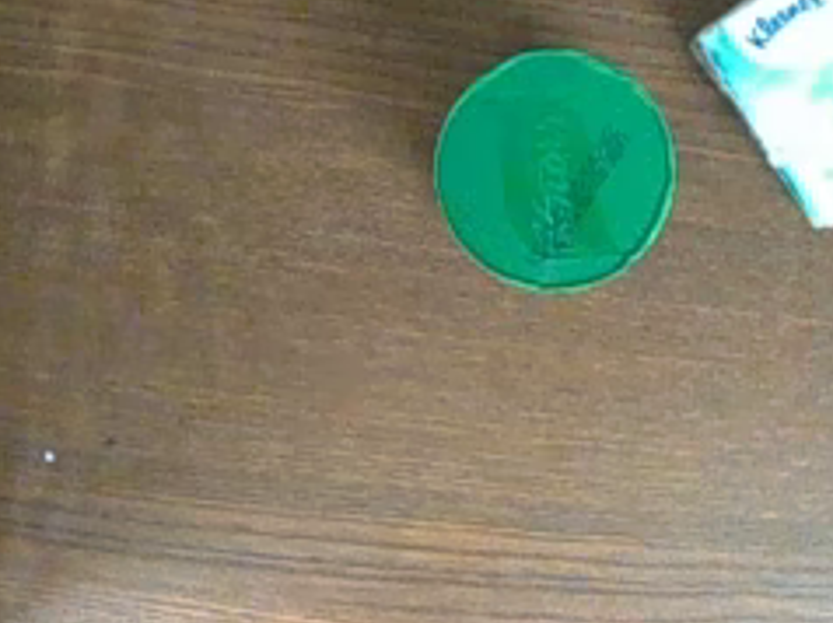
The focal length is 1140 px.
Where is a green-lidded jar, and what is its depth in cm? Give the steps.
Position in the image: (558, 155)
Opposite edges: (471, 254), (639, 86)
Size in the image = √((639 − 471)² + (254 − 86)²) = 238 px
Actual size ≈ 6.5 cm
Depth = focal length × actual size / size in the image = 1140 × 6.5 / 238 = 31.1 cm
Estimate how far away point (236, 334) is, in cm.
39.6
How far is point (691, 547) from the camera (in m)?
0.389
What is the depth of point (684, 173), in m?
0.392
